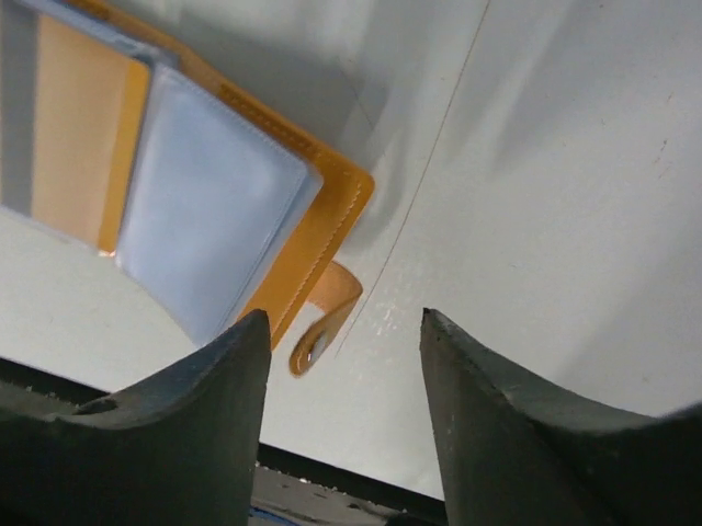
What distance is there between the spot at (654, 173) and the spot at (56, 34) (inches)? 7.6 in
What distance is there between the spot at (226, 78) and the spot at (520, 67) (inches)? 3.6 in
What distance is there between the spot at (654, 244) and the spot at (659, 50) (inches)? 2.6 in
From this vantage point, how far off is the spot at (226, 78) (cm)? 15.1 cm
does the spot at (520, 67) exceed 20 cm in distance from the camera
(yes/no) No
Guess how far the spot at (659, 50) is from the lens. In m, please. 0.130 m
